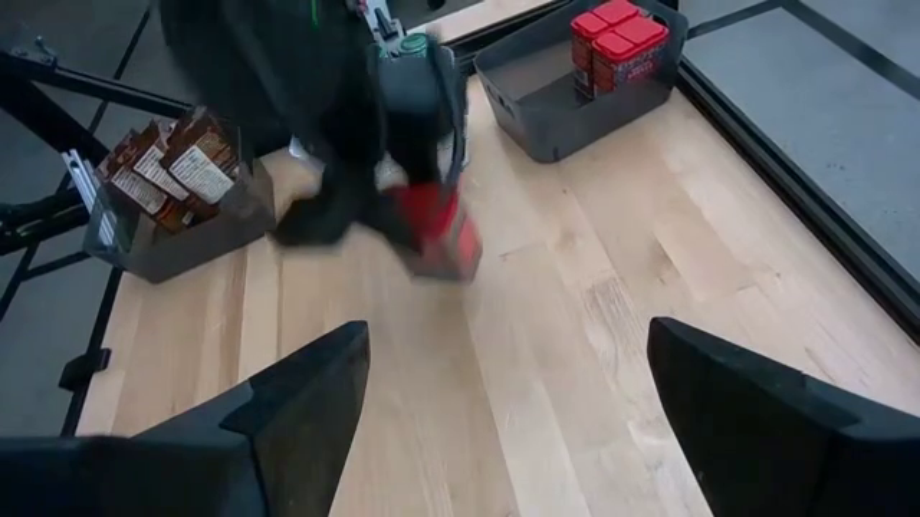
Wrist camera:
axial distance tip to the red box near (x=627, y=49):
0.40 metres.
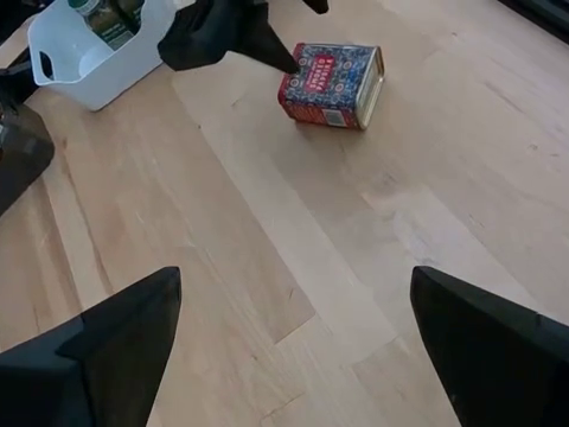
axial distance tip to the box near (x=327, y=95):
0.26 metres.
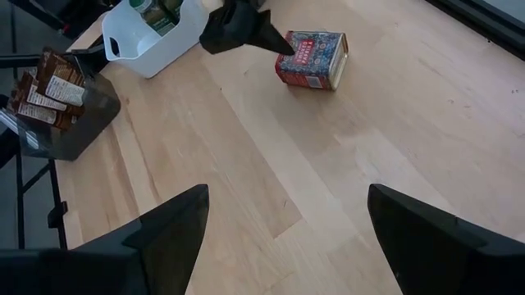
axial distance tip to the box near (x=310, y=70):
0.26 metres.
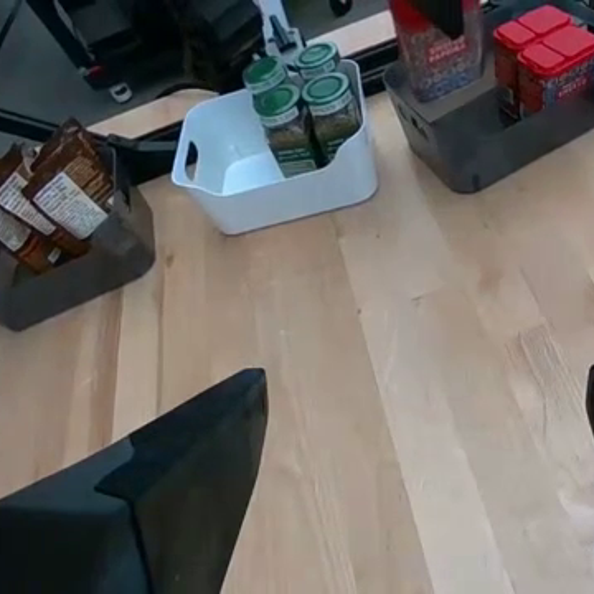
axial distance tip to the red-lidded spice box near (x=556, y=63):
0.41 metres.
